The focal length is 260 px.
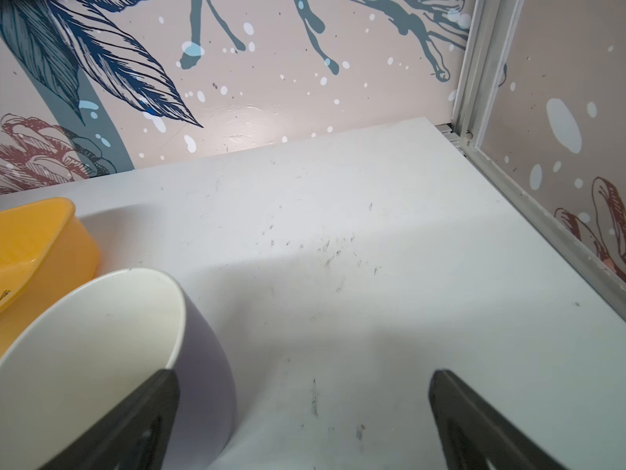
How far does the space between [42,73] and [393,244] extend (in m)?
0.546

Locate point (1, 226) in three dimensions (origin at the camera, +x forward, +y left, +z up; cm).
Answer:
(27.9, 34.9, 0.8)

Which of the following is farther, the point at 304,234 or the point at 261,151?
the point at 261,151

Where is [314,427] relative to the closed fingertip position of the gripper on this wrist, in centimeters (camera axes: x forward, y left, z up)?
(7.3, -0.4, -6.4)

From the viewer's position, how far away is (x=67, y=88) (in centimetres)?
38.6

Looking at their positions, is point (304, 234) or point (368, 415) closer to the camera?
point (368, 415)

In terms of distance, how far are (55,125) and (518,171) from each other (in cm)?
71.3

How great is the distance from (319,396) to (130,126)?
479 millimetres

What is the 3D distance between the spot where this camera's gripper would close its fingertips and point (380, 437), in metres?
0.103

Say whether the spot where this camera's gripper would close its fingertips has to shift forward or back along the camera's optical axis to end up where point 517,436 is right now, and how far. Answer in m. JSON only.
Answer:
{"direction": "back", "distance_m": 0.027}

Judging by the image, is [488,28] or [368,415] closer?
[368,415]

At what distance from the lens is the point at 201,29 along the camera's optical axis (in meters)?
0.364

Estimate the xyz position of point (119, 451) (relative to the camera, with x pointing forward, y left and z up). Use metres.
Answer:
(0.066, 0.050, -0.052)

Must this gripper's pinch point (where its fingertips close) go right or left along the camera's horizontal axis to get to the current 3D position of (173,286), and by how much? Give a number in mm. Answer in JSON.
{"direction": "left", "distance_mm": 65}

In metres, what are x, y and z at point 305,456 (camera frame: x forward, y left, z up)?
(0.159, 0.005, -0.124)

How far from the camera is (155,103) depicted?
1.348 ft

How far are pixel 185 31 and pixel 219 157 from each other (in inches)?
6.56

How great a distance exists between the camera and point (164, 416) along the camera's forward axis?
0.285ft

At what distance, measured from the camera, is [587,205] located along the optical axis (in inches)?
11.56

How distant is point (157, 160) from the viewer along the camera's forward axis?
0.459 metres

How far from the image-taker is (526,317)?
203 mm

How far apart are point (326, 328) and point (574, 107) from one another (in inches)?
13.63

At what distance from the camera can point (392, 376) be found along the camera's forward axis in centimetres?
18.5

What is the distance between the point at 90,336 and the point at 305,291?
6.00 inches

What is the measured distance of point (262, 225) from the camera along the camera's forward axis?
0.307m

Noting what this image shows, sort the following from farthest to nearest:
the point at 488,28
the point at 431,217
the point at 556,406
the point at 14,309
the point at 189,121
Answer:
1. the point at 189,121
2. the point at 488,28
3. the point at 431,217
4. the point at 14,309
5. the point at 556,406

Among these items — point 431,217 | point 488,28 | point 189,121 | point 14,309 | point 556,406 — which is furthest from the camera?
point 189,121
